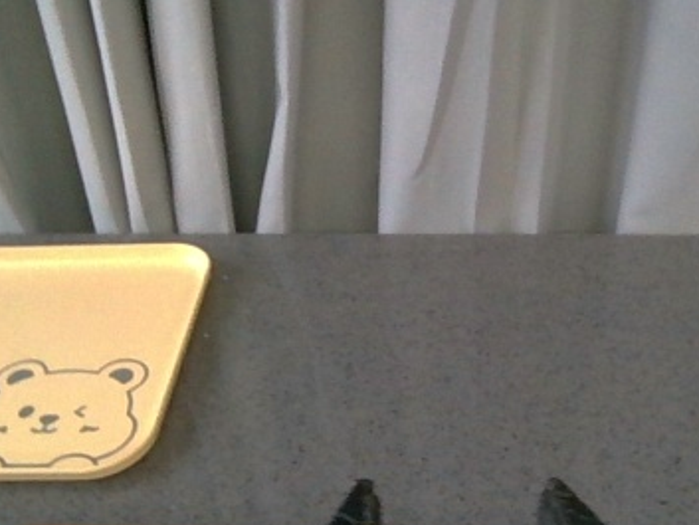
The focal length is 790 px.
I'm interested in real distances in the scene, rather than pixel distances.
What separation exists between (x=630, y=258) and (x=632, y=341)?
0.100 m

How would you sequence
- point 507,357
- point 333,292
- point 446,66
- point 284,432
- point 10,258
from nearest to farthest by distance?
point 284,432, point 507,357, point 446,66, point 333,292, point 10,258

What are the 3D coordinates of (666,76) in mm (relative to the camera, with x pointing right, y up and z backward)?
(211, 124, -522)

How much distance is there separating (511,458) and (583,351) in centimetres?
10.6

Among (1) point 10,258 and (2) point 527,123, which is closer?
(2) point 527,123

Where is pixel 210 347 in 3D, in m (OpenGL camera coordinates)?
(-0.088, -0.055, -0.508)

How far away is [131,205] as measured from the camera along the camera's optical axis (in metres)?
0.623

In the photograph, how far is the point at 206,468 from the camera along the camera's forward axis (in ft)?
1.380

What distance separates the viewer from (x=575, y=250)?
0.586 metres

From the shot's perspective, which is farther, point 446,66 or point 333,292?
point 333,292

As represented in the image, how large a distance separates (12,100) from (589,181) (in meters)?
0.438

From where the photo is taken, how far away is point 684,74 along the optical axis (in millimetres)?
516

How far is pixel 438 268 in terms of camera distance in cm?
57.4

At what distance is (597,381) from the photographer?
46.2 centimetres

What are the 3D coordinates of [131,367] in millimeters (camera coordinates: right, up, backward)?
(-136, -66, -497)

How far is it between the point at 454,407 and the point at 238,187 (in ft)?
0.878

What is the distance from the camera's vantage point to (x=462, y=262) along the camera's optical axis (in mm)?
577

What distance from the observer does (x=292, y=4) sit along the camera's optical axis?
0.521 metres

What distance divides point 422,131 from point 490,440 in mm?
229

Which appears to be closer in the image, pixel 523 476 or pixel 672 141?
pixel 523 476

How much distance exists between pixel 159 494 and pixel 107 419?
2.76 inches

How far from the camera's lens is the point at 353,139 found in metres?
0.594

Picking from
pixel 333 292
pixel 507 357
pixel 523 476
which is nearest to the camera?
pixel 523 476
